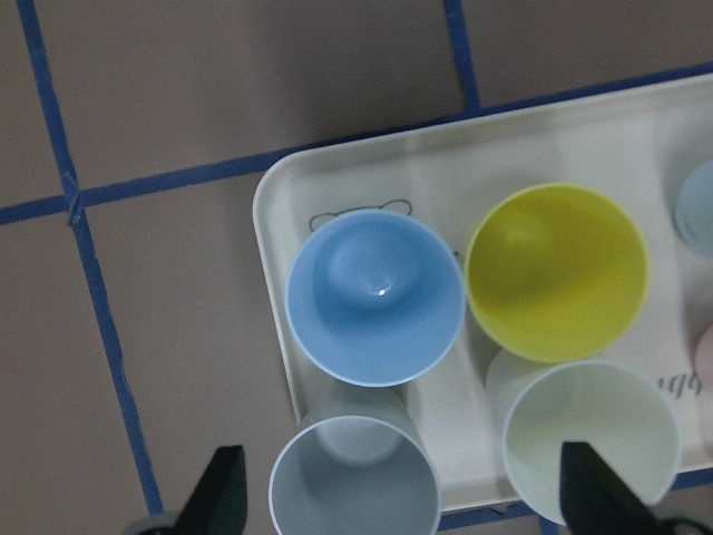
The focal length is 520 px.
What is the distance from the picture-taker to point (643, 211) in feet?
0.907

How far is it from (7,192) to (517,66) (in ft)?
0.936

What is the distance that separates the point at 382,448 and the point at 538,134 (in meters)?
0.194

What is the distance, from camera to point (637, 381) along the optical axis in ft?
0.756

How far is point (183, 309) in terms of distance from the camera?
0.944ft

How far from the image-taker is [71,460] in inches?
11.71

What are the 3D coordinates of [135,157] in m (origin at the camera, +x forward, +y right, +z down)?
(0.280, -0.123, -0.059)

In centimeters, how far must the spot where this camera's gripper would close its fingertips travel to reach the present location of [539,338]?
10.9

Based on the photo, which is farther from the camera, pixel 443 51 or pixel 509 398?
pixel 443 51

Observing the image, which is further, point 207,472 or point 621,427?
point 621,427

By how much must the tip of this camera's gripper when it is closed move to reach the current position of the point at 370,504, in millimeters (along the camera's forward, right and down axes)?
(109, -7, 66)

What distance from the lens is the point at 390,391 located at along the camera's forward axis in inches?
11.41

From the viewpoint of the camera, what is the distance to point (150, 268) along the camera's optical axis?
11.26 inches

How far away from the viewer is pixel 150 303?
287mm

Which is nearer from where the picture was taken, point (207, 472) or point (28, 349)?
point (207, 472)

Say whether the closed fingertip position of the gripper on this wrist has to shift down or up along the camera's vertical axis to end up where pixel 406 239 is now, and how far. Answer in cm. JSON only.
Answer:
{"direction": "up", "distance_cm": 7.3}

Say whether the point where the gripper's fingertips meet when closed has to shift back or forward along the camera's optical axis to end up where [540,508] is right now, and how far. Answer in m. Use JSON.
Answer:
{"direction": "forward", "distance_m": 0.063}

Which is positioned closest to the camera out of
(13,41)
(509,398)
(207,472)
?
(207,472)

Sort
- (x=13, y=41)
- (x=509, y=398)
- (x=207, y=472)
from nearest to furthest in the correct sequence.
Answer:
1. (x=207, y=472)
2. (x=509, y=398)
3. (x=13, y=41)

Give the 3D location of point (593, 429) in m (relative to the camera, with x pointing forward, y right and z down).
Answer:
(0.251, 0.113, 0.080)

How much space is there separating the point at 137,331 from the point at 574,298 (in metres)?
0.232

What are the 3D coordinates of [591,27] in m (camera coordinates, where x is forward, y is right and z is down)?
(0.274, 0.122, -0.128)

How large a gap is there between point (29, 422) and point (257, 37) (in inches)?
9.92

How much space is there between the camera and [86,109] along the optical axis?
0.908ft

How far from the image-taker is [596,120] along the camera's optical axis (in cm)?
27.4

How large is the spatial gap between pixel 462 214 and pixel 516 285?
48 mm

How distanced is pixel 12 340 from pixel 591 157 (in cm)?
33.4
